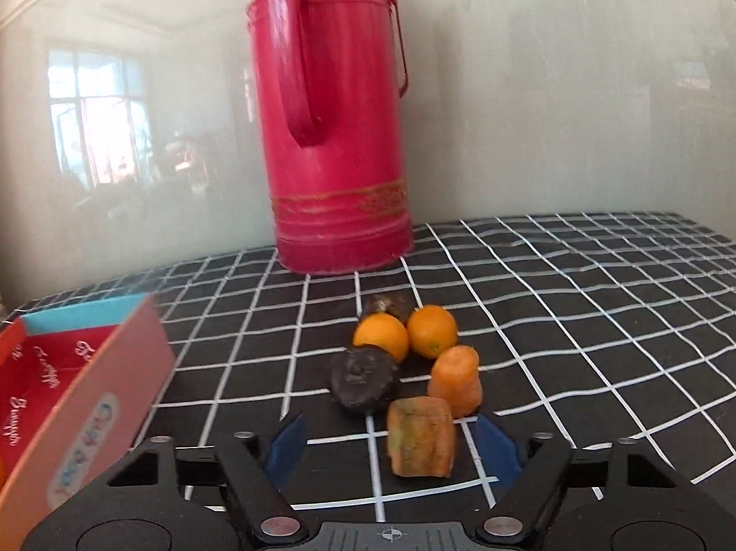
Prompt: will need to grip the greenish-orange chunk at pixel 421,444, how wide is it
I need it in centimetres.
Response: Close to 2.8 centimetres.

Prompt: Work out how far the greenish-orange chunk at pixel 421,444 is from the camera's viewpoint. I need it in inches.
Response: It's roughly 5.6 inches from the lens.

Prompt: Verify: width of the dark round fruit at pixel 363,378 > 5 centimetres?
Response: no

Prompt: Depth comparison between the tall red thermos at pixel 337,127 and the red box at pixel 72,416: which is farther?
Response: Probably the tall red thermos.

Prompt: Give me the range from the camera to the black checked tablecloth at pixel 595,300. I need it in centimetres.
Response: Estimated at 26.9 centimetres.

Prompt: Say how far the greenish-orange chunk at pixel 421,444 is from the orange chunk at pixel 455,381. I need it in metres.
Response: Around 0.041 metres.

